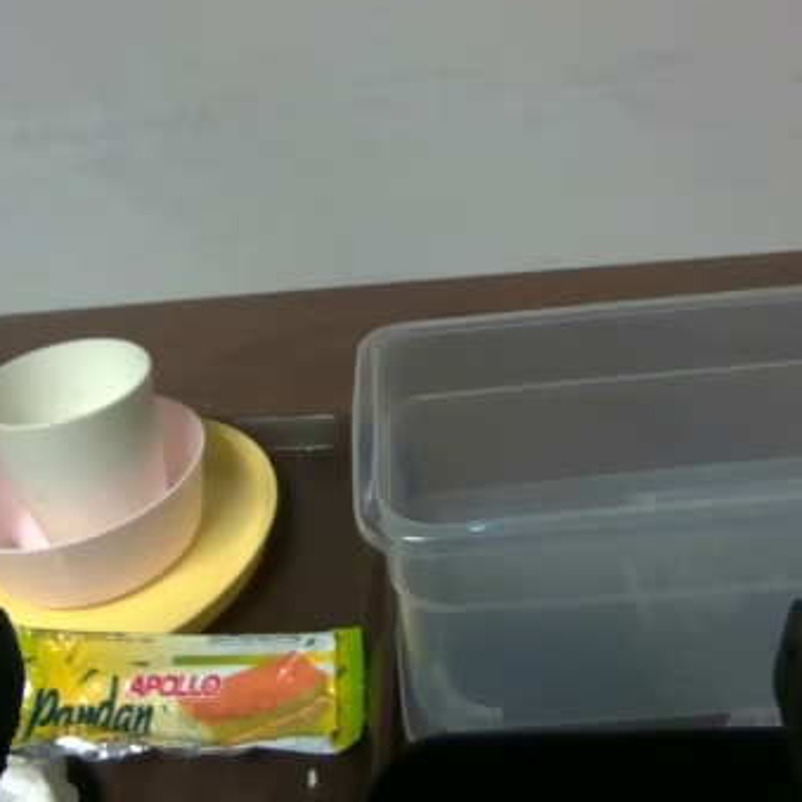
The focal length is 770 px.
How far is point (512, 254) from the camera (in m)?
0.604
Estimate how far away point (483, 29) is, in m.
0.523
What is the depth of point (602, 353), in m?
0.322
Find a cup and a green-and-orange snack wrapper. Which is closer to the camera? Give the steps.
Cup: at (102, 443), depth ≈ 30.3 cm
Green-and-orange snack wrapper: at (124, 691), depth ≈ 26.9 cm
Compare the depths: 26.9 < 30.3
Closer to the camera: green-and-orange snack wrapper
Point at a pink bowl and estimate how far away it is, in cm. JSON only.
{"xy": [76, 573], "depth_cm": 31.3}
